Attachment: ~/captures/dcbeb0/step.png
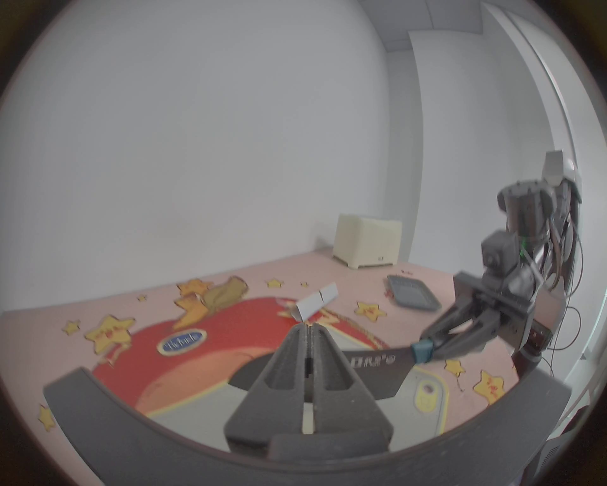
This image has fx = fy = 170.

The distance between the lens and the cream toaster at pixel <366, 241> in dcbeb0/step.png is 49 centimetres.
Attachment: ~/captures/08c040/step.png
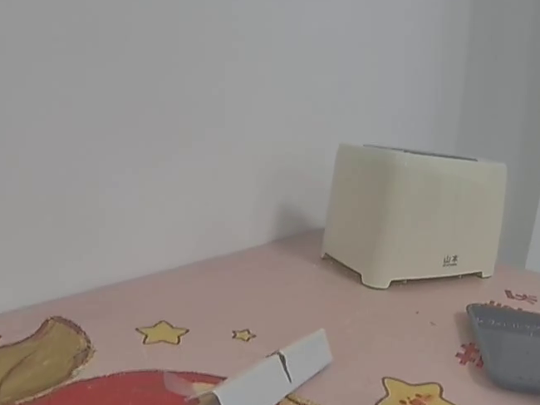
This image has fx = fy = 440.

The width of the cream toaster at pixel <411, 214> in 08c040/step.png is 15 centimetres.
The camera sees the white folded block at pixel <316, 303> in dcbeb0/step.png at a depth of 27 centimetres.
